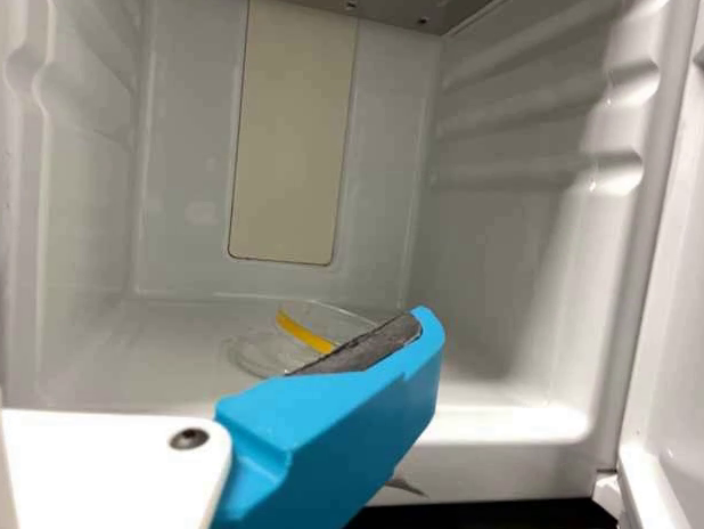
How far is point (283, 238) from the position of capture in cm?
46.5

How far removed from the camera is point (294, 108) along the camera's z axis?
0.45 meters

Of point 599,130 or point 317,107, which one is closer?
point 599,130

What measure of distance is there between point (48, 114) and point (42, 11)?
38mm

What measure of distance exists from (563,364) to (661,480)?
71 millimetres

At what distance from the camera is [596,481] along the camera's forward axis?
0.27m

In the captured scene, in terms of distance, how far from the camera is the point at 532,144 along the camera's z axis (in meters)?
0.33

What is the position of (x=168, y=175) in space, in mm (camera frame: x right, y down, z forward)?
(-158, -77, 442)

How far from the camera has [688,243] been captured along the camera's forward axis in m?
0.23

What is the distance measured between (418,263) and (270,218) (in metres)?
0.14

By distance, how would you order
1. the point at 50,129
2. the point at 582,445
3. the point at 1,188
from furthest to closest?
the point at 582,445 → the point at 50,129 → the point at 1,188

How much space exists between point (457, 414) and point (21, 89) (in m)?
0.24

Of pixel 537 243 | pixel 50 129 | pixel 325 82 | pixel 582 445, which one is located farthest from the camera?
pixel 325 82

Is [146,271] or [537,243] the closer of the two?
[537,243]

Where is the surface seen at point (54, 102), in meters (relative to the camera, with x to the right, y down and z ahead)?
(-0.124, -0.067, 0.213)

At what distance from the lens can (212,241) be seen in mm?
457

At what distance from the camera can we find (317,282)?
476 millimetres

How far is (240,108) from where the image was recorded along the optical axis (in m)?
0.44

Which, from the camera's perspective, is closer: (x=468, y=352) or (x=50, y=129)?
(x=50, y=129)

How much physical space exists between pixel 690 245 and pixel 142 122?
0.40 metres

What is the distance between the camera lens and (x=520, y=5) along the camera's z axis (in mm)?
353

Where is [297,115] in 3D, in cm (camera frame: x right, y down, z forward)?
(-4.7, -13.1, 45.0)

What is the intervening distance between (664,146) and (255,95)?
1.047 ft
